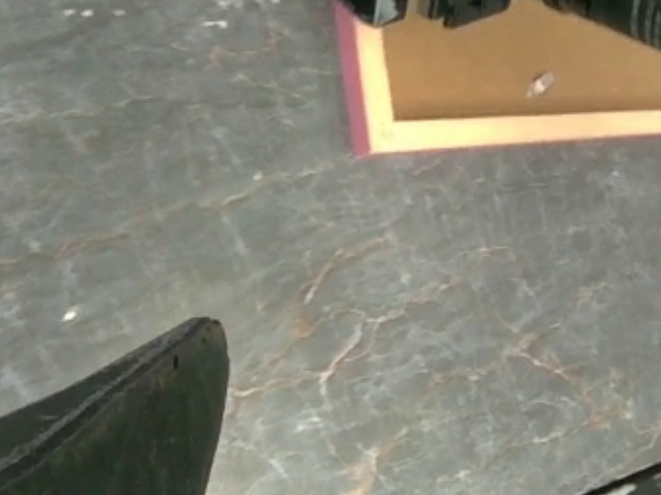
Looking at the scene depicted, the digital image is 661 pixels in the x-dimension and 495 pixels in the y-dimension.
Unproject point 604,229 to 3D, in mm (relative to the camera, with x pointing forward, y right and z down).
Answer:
(525, 175, -11)

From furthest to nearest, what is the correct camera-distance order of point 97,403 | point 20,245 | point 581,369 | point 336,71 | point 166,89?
point 581,369, point 336,71, point 166,89, point 20,245, point 97,403

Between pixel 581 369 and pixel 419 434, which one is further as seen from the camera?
pixel 581 369

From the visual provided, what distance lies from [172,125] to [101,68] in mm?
38

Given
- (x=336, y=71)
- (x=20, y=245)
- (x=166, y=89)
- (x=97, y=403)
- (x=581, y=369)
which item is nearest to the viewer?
(x=97, y=403)

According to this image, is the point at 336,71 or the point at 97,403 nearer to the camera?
the point at 97,403

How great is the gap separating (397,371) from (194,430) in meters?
0.324

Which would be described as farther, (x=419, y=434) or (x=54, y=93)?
(x=419, y=434)

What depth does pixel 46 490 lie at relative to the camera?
9.4 cm

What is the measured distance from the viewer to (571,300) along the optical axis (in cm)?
51.0

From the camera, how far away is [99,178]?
39.4 centimetres

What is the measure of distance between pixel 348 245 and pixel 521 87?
0.490 feet

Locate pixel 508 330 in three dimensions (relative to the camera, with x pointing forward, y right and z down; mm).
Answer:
(487, 104, 48)

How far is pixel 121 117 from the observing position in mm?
399

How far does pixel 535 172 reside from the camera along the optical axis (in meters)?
0.502

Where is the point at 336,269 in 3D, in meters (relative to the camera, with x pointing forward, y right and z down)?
(0.442, 0.005, 0.011)

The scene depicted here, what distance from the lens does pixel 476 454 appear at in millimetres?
473

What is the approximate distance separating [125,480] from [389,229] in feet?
1.151

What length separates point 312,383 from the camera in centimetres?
43.2

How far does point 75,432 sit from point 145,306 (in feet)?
0.996

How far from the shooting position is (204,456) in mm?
144

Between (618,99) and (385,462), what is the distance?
27.4 cm

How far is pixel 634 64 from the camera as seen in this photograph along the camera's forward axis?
541 mm
